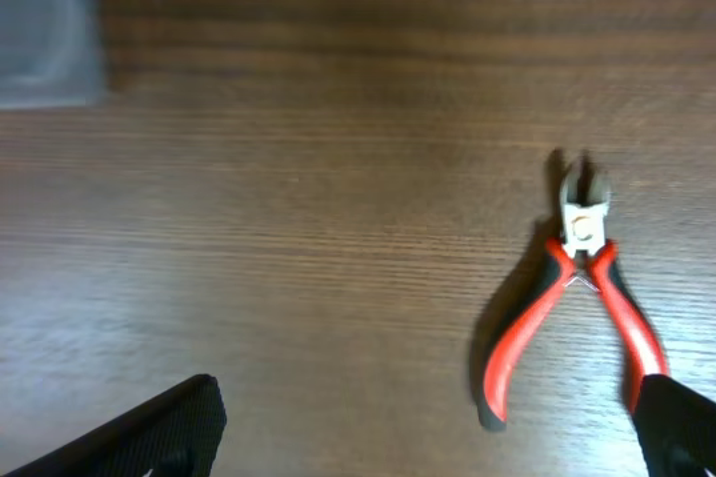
shift to point the fingers at the pliers at x=584, y=188: Right by 2.3 in / up by 0.9 in.
approach-axis distance from fingertips to the pliers at x=584, y=188: 3.1 in.
